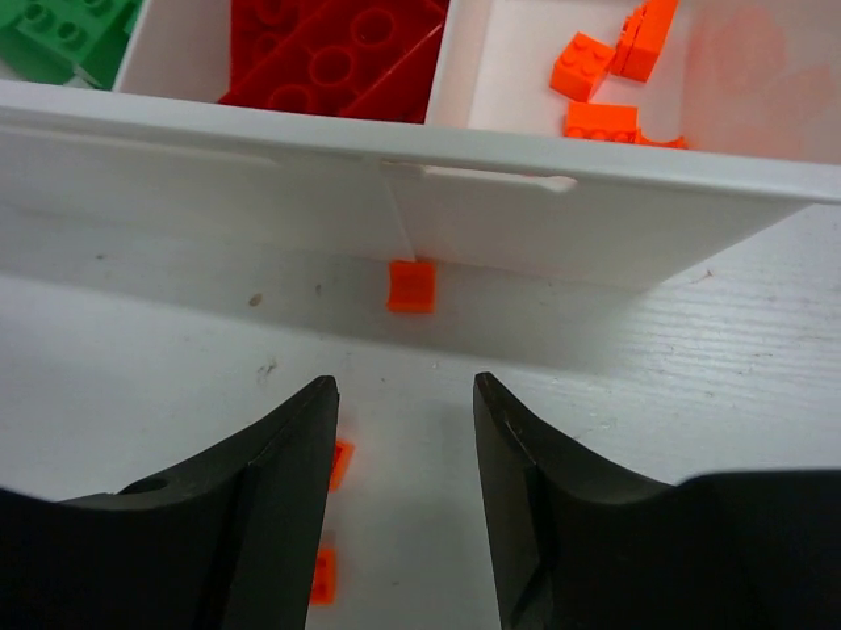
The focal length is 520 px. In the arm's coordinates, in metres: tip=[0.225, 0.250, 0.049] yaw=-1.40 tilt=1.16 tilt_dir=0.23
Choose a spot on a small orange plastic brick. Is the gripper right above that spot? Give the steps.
Small orange plastic brick: at (582, 66)
Going straight down, the gripper lands at: (420, 399)
Gap right in the image ≈ 0.060 m
Gap up in the image ≈ 0.109 m
Image right, in the arm's axes = (cos(yaw), sin(yaw)) = (cos(-1.40), sin(-1.40)) = (0.170, -0.985)
Image up, in the arm's axes = (-sin(yaw), cos(yaw)) = (0.985, 0.170)
Move = gap right × image right + gap up × image up = 0.060 × (0.170, -0.985) + 0.109 × (0.985, 0.170) = (0.118, -0.041) m
Goal = tip + move = (0.225, 0.250) + (0.118, -0.041) = (0.343, 0.209) m
Distance to move = √(0.118² + (-0.041)²) = 0.125 m
Lined up (within 0.02 m)? 0.125 ≥ 0.02, so no
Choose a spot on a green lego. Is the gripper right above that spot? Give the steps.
Green lego: at (80, 33)
Going straight down, the gripper lands at: (420, 399)
Gap right in the image ≈ -0.118 m
Gap up in the image ≈ 0.129 m
Image right, in the arm's axes = (cos(yaw), sin(yaw)) = (cos(-1.40), sin(-1.40)) = (0.170, -0.985)
Image up, in the arm's axes = (-sin(yaw), cos(yaw)) = (0.985, 0.170)
Move = gap right × image right + gap up × image up = -0.118 × (0.170, -0.985) + 0.129 × (0.985, 0.170) = (0.107, 0.138) m
Goal = tip + move = (0.225, 0.250) + (0.107, 0.138) = (0.332, 0.388) m
Distance to move = √(0.107² + 0.138²) = 0.175 m
Lined up (within 0.02 m)? 0.175 ≥ 0.02, so no
